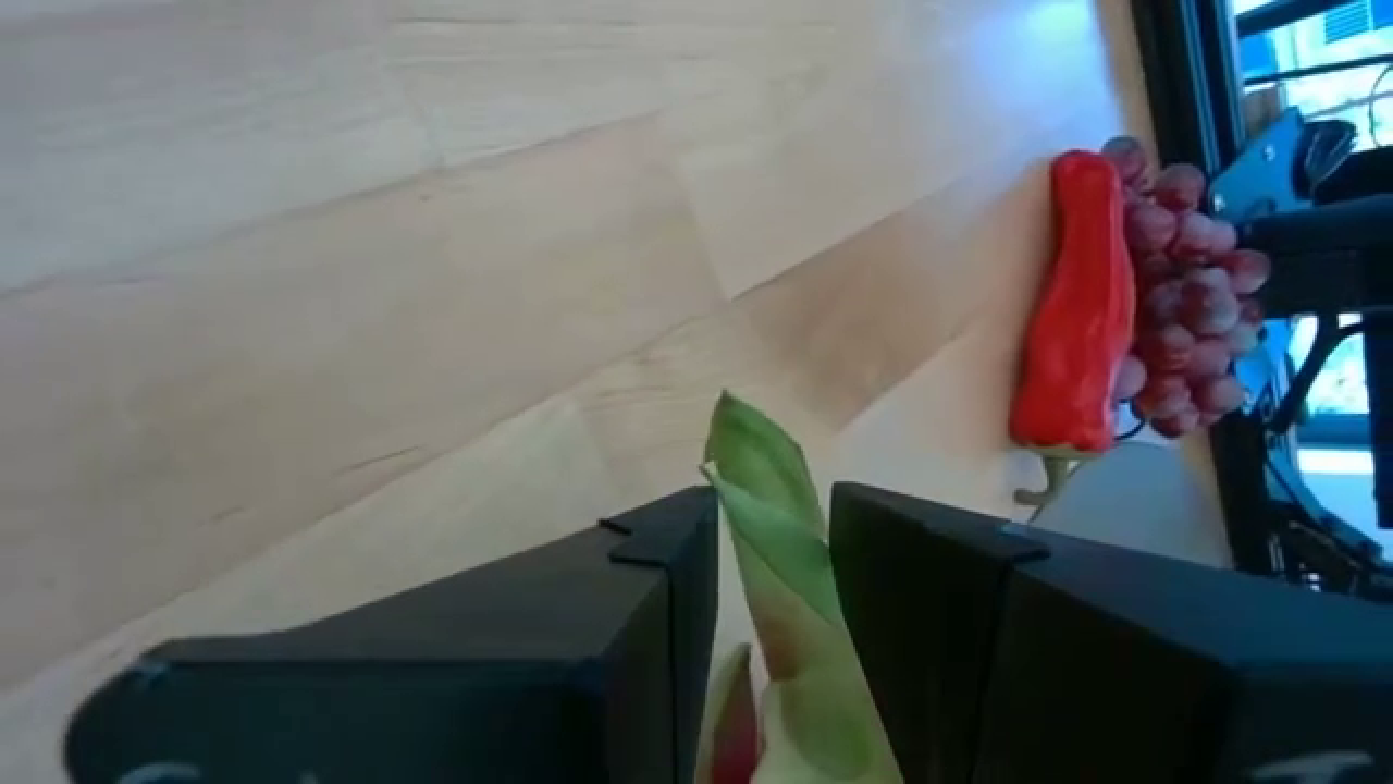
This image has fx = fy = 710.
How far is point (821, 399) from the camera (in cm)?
20.4
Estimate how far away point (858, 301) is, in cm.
21.8
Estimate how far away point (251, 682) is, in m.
0.038
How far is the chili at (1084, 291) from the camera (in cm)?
29.1
